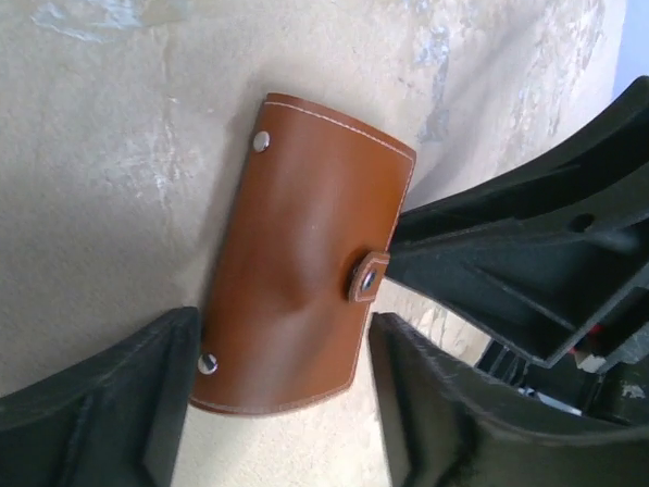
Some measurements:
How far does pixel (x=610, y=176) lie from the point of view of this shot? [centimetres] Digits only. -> 18.4
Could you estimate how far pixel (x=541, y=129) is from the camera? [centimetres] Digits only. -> 37.2
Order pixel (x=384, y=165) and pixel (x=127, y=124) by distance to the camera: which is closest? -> pixel (x=127, y=124)
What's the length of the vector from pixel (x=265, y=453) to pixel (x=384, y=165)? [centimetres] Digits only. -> 13.6
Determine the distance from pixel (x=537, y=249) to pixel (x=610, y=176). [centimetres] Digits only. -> 4.3
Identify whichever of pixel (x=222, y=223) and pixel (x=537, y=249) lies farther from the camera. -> pixel (x=537, y=249)
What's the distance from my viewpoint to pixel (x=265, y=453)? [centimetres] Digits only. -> 20.7
